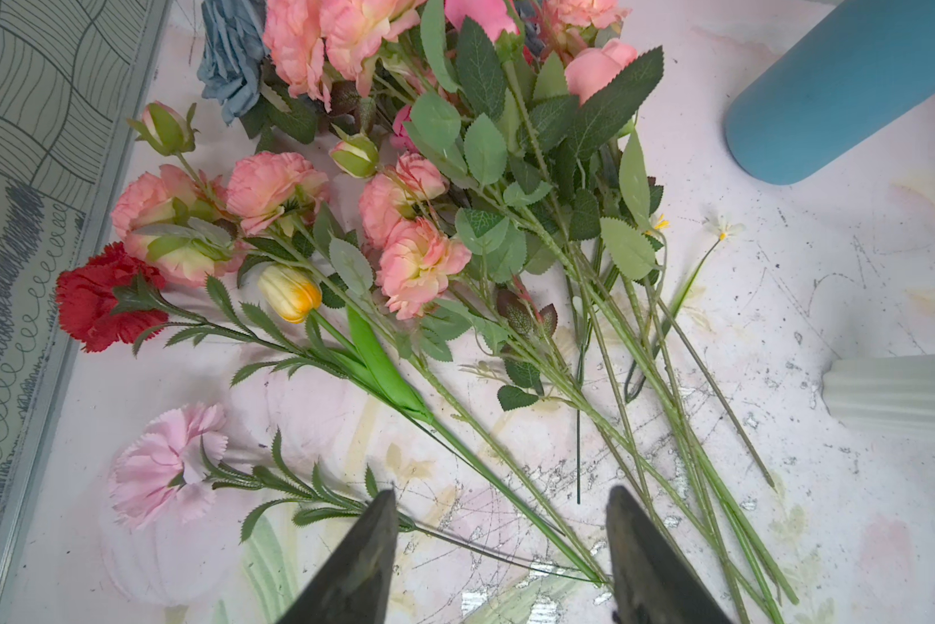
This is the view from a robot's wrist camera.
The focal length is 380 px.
How far does the camera sit from the red carnation?
0.24 m.
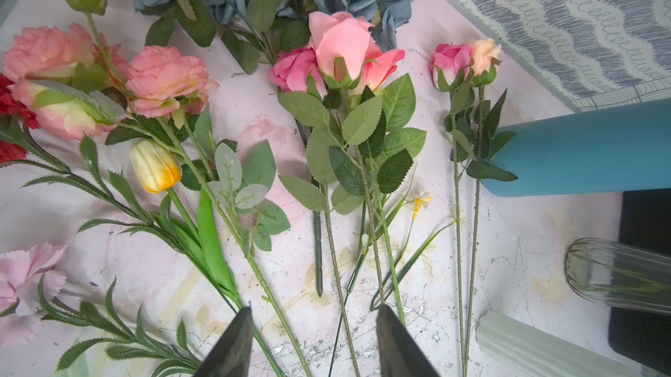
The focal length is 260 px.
How far does the camera sit from the two-bud stem?
0.33 m.
